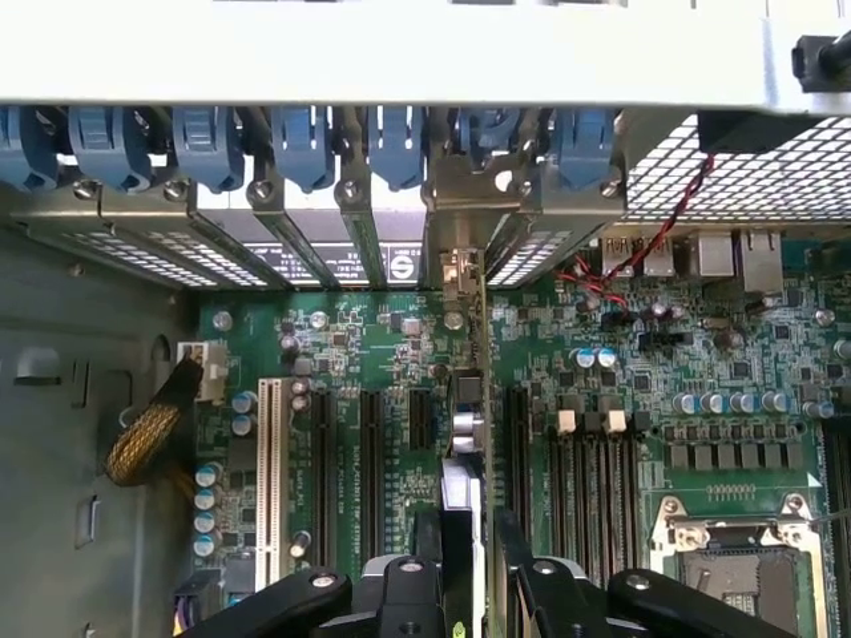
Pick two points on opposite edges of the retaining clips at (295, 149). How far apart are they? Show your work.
Physical size ~ 1.2 cm
Edge pixels: (275, 152), (330, 145)
Size in pixels = sqrt((330 - 275)**2 + (152 - 145)**2) = 55 px
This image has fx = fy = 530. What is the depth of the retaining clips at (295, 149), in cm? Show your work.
Distance from the camera = focal length * physical size / size in pixels = 530 * 1.2 / 55 = 11.6 cm
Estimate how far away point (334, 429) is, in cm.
22.2
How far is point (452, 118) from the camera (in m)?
0.115
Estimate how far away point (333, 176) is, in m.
0.116
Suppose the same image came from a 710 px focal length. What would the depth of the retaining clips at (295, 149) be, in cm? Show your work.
Distance from the camera = focal length * physical size / size in pixels = 710 * 1.2 / 55 = 15.5 cm
